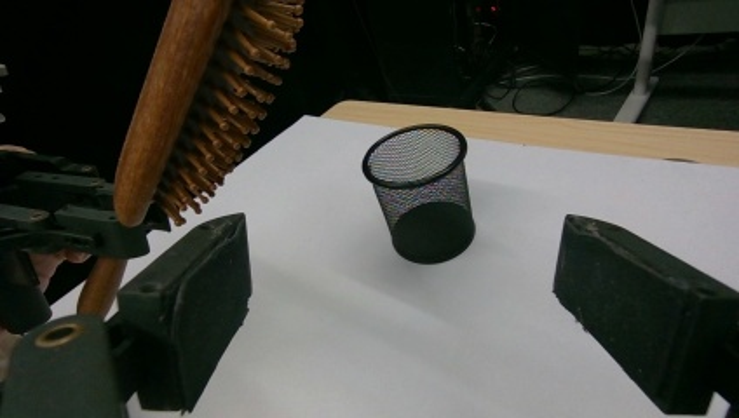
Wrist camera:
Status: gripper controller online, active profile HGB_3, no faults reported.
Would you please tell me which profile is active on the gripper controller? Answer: HGB_3
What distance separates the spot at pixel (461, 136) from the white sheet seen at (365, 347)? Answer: 19.0 cm
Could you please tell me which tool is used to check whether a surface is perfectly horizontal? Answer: A spirit level
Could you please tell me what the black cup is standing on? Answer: On a white sheet
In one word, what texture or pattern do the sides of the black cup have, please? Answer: Mesh
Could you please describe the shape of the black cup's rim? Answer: The rim of the cup is round.
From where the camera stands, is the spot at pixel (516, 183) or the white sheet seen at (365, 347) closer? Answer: The white sheet seen at (365, 347)
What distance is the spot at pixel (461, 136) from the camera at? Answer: 31.5 cm
